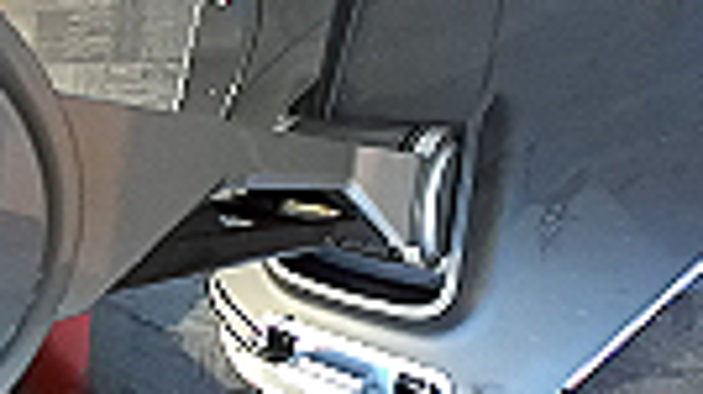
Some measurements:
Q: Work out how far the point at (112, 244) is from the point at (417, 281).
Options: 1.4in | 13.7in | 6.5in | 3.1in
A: 13.7in
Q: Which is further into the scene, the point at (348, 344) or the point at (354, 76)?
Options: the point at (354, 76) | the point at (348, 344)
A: the point at (354, 76)
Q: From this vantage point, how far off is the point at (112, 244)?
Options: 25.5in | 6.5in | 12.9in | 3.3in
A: 6.5in
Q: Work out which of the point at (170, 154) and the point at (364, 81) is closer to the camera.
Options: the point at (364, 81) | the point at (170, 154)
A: the point at (170, 154)
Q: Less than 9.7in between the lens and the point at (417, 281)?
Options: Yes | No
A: No
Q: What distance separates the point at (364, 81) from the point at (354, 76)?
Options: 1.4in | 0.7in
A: 0.7in
